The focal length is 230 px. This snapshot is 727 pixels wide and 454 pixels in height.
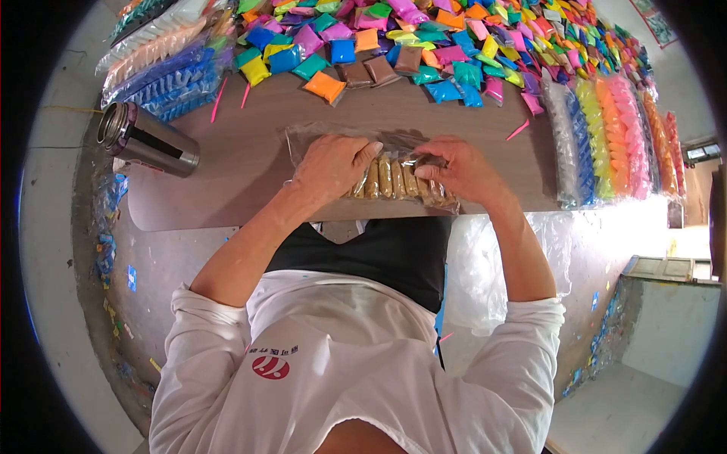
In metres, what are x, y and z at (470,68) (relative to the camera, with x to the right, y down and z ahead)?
(0.188, -0.305, 0.355)

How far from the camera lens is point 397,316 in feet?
1.192

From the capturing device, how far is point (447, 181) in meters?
0.296

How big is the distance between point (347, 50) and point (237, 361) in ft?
1.780

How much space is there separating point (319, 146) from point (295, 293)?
24.5 cm

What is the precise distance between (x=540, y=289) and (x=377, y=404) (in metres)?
0.264

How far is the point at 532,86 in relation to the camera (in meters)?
0.383

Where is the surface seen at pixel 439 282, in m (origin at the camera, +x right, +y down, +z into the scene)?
(0.132, 0.121, 0.453)

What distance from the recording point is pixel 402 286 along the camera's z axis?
0.412 metres

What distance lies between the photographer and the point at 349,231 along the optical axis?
0.986m

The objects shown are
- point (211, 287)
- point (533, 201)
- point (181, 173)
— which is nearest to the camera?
point (211, 287)

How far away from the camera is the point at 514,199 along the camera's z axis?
0.273 m

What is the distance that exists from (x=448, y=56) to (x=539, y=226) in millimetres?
546

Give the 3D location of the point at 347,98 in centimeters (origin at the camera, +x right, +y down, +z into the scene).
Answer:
(-4.8, -22.3, 37.0)

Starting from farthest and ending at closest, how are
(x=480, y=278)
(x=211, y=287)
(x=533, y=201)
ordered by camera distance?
1. (x=480, y=278)
2. (x=533, y=201)
3. (x=211, y=287)

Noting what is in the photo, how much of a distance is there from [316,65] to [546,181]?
0.542 meters

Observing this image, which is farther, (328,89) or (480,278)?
(480,278)

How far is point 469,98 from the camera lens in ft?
1.247

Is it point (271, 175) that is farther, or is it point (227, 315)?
point (271, 175)

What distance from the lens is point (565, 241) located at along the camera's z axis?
690 mm

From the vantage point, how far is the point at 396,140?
1.209ft

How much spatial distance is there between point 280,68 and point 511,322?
60.5 cm
